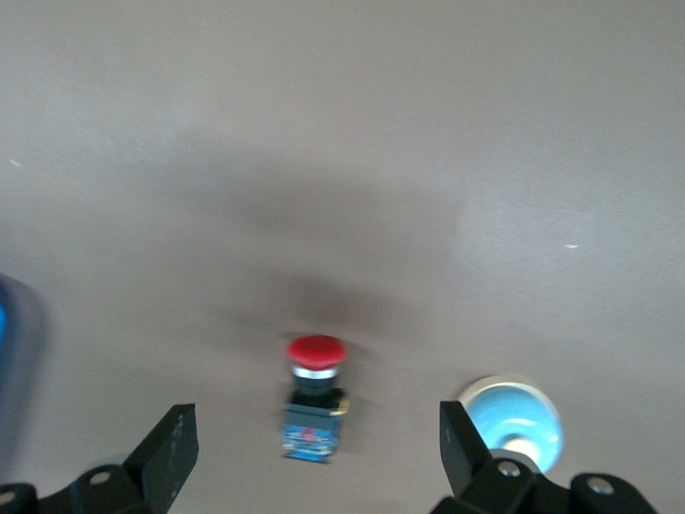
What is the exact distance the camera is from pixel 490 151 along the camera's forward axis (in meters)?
0.265

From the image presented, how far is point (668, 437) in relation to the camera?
0.879 ft

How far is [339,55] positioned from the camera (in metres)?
0.272

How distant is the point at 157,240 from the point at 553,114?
0.283m

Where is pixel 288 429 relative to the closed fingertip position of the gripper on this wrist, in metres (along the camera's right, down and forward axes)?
(-0.027, 0.053, 0.109)

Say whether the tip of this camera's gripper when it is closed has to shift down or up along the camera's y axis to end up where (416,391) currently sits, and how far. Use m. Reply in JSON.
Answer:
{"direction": "down", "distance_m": 0.033}

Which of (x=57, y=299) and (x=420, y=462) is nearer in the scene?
(x=420, y=462)

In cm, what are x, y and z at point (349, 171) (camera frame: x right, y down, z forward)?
(0.3, -5.8, 27.9)

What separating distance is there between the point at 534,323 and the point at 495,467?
7.44 inches

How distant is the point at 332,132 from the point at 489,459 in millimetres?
222

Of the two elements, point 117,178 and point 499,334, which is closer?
point 499,334

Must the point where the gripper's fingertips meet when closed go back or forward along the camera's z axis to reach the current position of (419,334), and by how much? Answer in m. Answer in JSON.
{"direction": "forward", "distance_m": 0.120}

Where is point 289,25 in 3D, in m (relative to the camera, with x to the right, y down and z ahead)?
(-0.037, -0.156, 0.275)

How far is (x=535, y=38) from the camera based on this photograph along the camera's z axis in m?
0.255

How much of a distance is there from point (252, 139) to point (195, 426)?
0.198m

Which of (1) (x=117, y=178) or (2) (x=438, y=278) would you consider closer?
(2) (x=438, y=278)

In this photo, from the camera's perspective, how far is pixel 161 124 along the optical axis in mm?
294

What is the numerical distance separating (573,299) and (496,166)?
0.100m

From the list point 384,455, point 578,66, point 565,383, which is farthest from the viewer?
point 384,455

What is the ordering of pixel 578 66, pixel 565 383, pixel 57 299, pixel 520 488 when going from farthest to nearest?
pixel 57 299 > pixel 565 383 > pixel 578 66 > pixel 520 488

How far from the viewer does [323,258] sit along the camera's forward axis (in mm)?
287

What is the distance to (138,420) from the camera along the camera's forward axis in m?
0.321

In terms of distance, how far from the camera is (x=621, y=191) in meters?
0.257

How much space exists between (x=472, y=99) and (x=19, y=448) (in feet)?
1.450

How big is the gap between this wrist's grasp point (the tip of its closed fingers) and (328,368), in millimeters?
104

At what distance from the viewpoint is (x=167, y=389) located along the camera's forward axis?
0.315 m

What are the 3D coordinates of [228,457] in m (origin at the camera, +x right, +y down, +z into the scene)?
(-0.089, 0.152, 0.313)
